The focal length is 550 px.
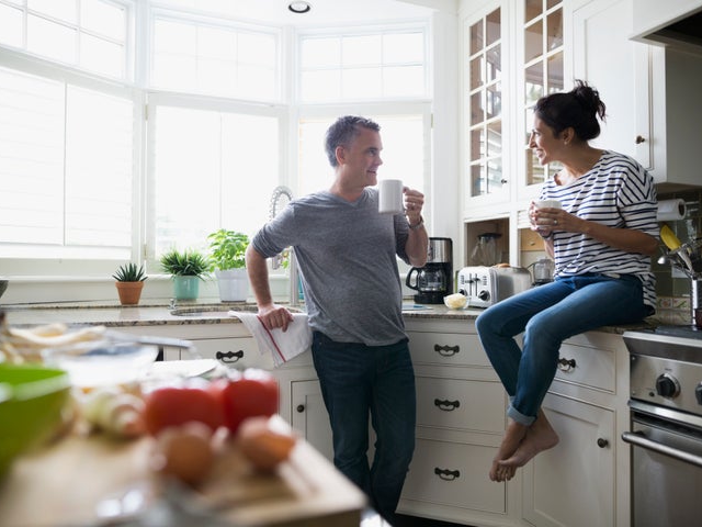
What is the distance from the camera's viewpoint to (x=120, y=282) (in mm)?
2498

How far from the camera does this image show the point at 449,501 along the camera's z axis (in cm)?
225

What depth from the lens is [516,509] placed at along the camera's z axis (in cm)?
214

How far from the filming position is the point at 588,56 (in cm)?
215

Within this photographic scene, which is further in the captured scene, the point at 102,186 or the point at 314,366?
the point at 102,186

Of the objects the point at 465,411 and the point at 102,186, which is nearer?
the point at 465,411

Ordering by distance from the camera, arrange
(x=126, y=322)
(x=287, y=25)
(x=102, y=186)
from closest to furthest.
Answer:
1. (x=126, y=322)
2. (x=102, y=186)
3. (x=287, y=25)

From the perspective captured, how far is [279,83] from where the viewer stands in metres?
3.14

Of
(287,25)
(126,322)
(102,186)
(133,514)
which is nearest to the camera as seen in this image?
(133,514)

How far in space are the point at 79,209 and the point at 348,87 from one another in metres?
1.59

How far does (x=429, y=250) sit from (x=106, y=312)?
1512 mm

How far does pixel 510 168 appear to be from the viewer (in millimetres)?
2571

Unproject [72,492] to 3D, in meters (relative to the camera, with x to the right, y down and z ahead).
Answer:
(-0.22, 0.18, 0.42)

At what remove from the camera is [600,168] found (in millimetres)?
1815

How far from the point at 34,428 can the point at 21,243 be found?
2231 millimetres

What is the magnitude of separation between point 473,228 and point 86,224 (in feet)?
6.41

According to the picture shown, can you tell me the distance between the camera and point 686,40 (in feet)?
6.03

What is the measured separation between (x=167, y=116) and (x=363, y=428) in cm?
191

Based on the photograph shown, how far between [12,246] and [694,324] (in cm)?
262

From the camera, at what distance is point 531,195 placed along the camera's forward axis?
2446 millimetres

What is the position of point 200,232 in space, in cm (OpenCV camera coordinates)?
(-80, -17, 290)

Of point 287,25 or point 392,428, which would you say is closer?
point 392,428

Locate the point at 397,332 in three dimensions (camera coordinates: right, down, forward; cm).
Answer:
(17, 25, 199)
